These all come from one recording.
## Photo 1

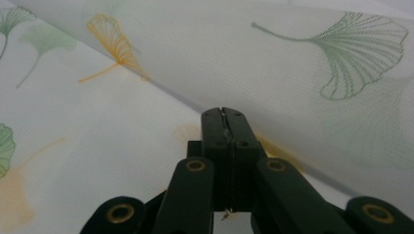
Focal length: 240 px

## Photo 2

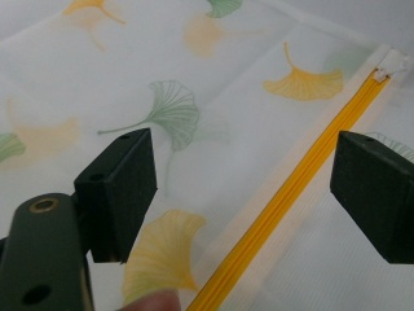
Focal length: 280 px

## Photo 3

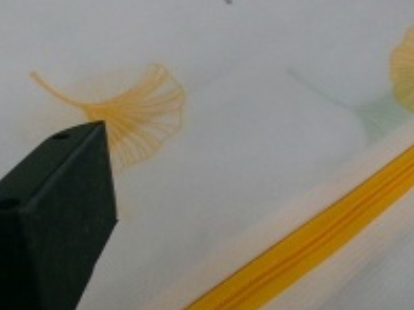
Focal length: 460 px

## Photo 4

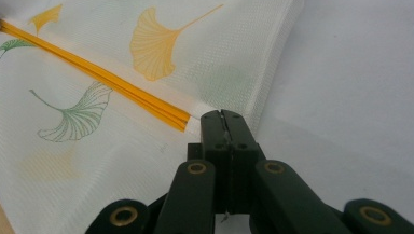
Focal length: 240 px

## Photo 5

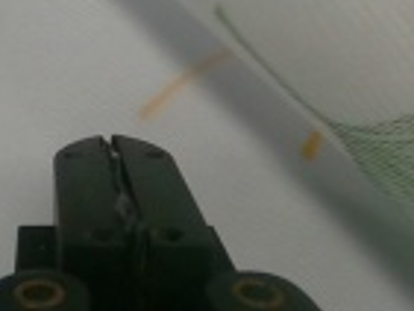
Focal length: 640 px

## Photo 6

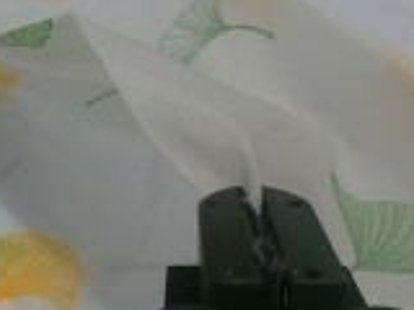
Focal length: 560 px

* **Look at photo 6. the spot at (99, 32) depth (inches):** 12.2
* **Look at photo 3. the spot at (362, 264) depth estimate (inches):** 5.4
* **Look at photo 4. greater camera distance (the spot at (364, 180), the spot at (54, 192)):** spot at (54, 192)
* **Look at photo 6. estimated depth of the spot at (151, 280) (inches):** 8.4
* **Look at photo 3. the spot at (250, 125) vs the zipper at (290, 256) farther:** spot at (250, 125)
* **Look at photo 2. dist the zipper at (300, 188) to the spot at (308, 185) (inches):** 0.2
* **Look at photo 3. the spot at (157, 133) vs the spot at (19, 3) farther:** spot at (19, 3)
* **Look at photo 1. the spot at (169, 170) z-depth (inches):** 5.1
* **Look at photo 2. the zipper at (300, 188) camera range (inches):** 5.9
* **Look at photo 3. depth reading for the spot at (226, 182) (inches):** 6.1
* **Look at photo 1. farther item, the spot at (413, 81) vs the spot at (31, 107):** spot at (31, 107)
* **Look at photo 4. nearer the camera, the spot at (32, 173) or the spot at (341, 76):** spot at (341, 76)
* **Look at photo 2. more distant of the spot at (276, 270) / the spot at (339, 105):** spot at (339, 105)
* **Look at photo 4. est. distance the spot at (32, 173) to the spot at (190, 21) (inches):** 5.4
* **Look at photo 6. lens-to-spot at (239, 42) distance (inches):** 11.6
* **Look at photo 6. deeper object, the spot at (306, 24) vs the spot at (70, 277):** spot at (306, 24)
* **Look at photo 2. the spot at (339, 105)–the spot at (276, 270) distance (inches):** 4.4
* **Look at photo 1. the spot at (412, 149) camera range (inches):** 4.8
